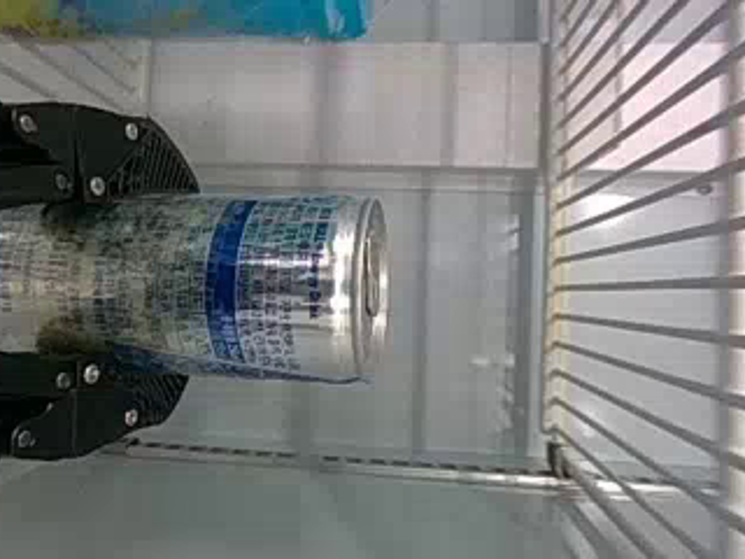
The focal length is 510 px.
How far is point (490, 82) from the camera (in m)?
0.327
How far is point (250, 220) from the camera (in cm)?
13.8
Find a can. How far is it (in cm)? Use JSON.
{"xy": [187, 285], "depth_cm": 13.1}
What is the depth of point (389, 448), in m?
0.333
